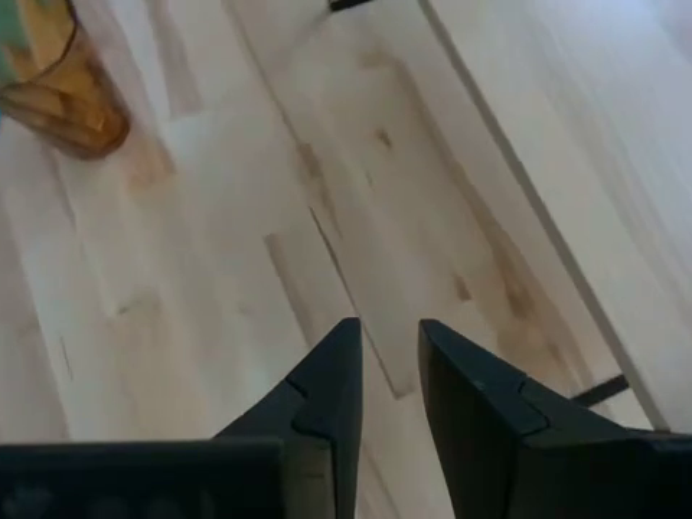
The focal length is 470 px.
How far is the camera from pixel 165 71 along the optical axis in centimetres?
41.7

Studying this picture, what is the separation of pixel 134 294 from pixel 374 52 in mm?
293

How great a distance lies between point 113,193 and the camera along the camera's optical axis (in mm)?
385

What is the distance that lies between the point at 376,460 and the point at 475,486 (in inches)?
10.96

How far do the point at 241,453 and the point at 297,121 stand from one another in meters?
0.395

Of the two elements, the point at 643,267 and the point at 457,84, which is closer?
the point at 643,267

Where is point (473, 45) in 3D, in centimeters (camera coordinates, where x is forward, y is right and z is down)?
(25.2, 7.0, -11.6)

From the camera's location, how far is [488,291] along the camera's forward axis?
366mm

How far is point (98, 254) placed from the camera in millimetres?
371

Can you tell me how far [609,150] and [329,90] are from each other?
25.0cm

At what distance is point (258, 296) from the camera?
36.3 centimetres

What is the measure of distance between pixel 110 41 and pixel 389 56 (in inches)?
9.97

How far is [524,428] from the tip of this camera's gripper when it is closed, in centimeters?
4.9

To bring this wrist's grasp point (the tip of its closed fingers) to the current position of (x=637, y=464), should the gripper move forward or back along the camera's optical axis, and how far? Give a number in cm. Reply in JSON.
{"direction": "back", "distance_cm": 7.0}

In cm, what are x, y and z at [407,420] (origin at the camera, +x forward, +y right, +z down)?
(33.9, 4.5, 11.7)

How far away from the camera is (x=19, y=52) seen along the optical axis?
0.344m

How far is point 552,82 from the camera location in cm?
24.6

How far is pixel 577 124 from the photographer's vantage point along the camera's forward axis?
0.240 metres

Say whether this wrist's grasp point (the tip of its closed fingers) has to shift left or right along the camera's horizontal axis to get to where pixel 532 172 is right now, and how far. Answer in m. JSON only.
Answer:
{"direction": "right", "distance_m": 0.081}

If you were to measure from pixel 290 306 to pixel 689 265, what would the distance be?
0.254 meters

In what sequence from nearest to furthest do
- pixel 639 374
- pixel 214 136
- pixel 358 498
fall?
pixel 639 374 → pixel 358 498 → pixel 214 136

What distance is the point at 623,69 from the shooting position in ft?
0.818

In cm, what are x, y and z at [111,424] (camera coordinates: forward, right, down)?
(33.5, -16.7, 11.8)

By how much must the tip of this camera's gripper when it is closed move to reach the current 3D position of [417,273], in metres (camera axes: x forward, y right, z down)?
(0.261, 0.043, -0.008)

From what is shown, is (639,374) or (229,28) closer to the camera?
(639,374)

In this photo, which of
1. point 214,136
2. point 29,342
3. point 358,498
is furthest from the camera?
point 214,136
